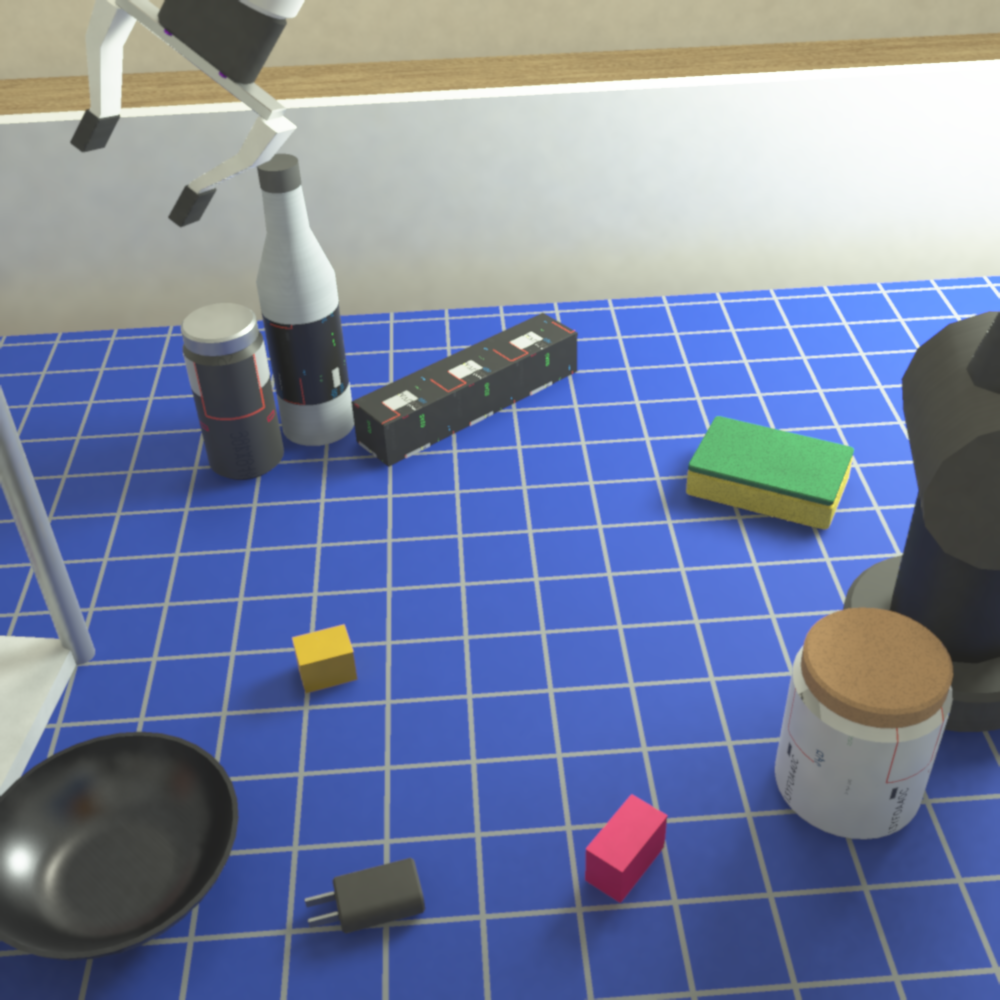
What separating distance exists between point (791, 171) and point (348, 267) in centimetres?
43.9

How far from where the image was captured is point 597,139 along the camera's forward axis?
1111 millimetres

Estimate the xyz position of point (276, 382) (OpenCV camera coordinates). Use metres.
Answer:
(-0.179, -0.094, 0.953)

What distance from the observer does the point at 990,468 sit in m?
0.614

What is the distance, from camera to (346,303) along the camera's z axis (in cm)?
120.3

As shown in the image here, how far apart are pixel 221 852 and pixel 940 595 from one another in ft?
1.433

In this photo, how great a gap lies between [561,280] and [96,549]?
54.6cm

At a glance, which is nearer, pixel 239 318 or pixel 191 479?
pixel 239 318

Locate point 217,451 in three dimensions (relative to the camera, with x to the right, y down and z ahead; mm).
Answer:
(-219, -38, 923)

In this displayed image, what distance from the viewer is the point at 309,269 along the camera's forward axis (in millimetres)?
887

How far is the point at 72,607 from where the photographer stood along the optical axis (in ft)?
2.521

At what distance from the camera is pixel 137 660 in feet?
2.615

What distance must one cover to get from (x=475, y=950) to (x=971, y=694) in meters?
0.327

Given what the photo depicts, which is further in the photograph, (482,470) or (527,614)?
(482,470)

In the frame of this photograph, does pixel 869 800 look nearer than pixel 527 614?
Yes

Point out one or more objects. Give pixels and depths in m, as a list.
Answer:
- charger (372,896): 0.636 m
- box (464,388): 0.964 m

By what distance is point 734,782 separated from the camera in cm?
70.6

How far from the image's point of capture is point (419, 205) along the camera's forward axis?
114.1 centimetres
